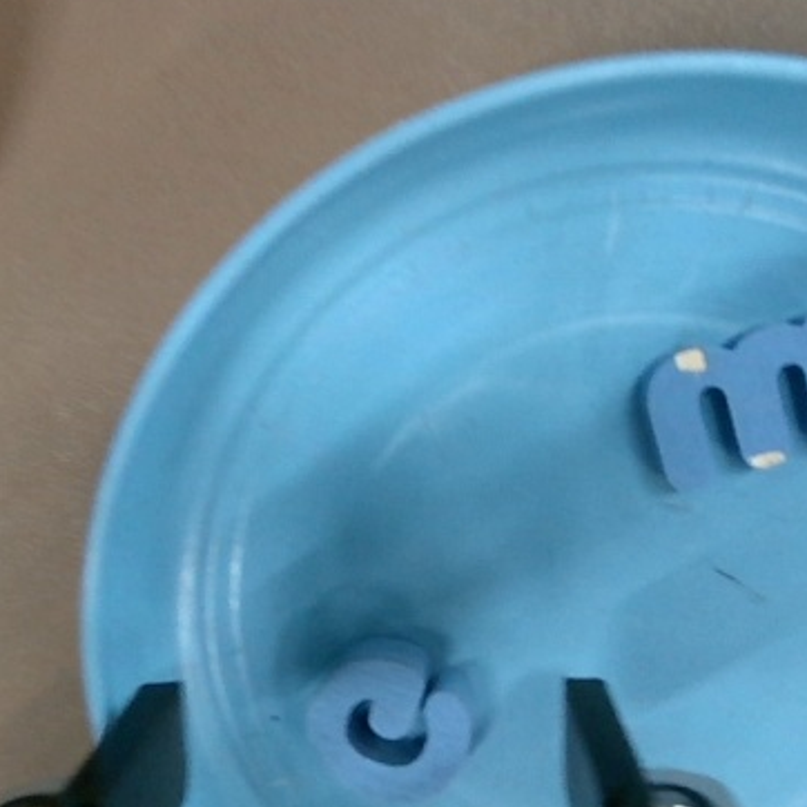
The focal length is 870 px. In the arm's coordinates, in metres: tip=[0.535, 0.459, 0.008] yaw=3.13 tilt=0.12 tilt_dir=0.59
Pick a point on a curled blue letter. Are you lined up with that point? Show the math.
Curled blue letter: pixel (391, 714)
Spot straight below the gripper: (372, 708)
Gap right in the image ≈ 0.004 m
Gap up in the image ≈ -0.002 m
Image right, in the arm's axes = (cos(yaw), sin(yaw)) = (cos(3.13), sin(3.13)) = (-1.000, 0.012)
Image up, in the arm's axes = (-sin(yaw), cos(yaw)) = (-0.012, -1.000)
Move = gap right × image right + gap up × image up = 0.004 × (-1.000, 0.012) + (-0.002) × (-0.012, -1.000) = (-0.004, 0.002) m
Target = tip + move = (0.535, 0.459) + (-0.004, 0.002) = (0.531, 0.461) m
Length of the move = √((-0.004)² + 0.002²) = 0.004 m
Lined up (within 0.02 m)? 0.004 < 0.02, so yes
